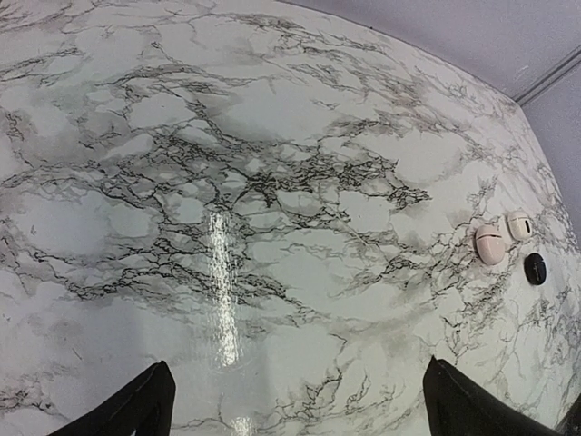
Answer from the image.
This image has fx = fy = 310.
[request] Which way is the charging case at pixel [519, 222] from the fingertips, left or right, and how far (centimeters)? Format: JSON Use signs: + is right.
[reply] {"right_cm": 31.9}
